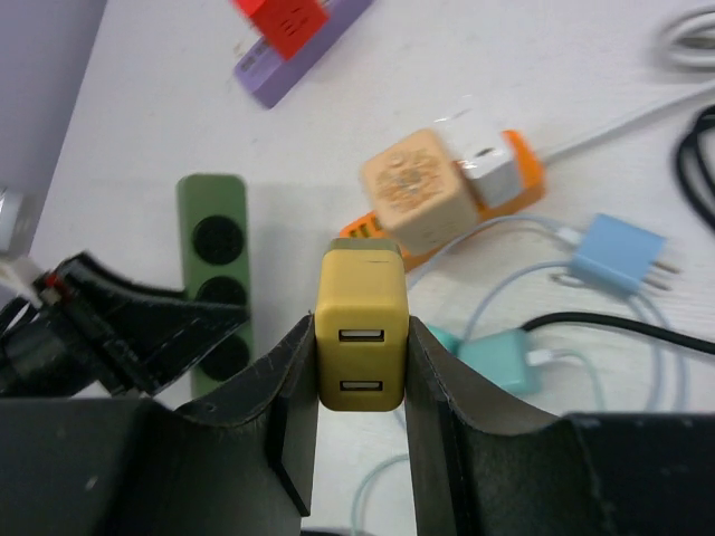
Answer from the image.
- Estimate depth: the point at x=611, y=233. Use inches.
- Around 10.8 in
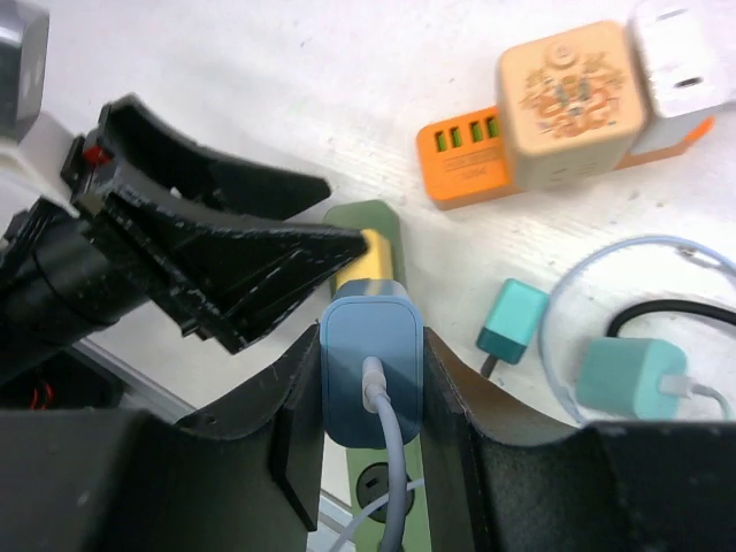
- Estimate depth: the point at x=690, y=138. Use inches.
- Around 9.4 in
